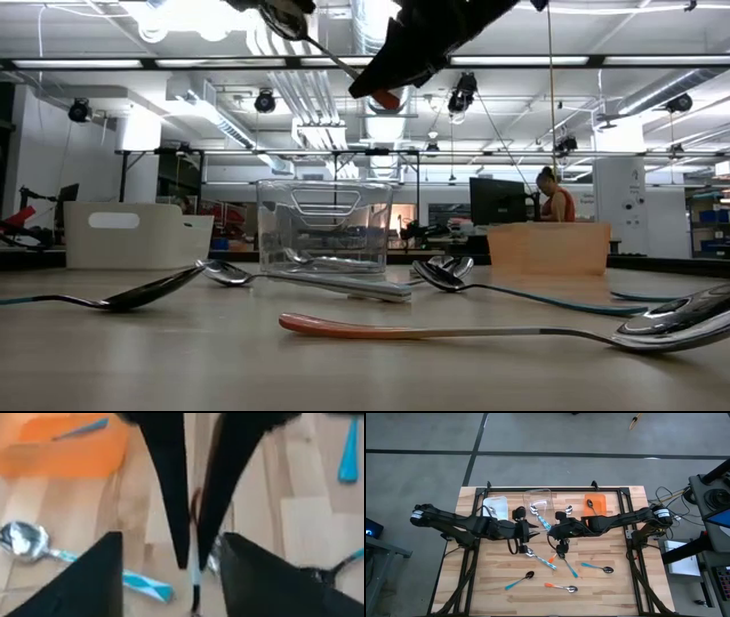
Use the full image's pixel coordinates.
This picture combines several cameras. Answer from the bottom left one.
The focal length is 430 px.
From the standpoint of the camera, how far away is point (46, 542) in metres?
0.448

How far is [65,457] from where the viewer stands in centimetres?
48.4

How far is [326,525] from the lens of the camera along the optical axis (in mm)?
405

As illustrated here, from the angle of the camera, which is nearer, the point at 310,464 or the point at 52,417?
the point at 310,464

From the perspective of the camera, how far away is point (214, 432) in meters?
0.181

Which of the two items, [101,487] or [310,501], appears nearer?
[310,501]

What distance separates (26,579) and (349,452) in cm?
34.9

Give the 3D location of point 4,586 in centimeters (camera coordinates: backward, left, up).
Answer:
(-43.4, 18.3, -7.4)

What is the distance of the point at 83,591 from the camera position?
0.236ft

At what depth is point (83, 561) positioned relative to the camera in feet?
0.278

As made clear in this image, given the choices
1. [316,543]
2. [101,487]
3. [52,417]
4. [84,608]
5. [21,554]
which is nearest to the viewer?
[84,608]

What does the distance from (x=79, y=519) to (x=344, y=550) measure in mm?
263

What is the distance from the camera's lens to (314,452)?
0.456m

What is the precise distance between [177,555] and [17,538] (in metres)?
0.311

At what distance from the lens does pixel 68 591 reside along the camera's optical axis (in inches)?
2.82

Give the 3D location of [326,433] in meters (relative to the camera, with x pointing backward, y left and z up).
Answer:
(-0.466, -0.151, 0.087)

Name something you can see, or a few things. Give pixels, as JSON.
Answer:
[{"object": "spoon", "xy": [196, 580]}]

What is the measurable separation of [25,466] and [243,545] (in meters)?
0.459
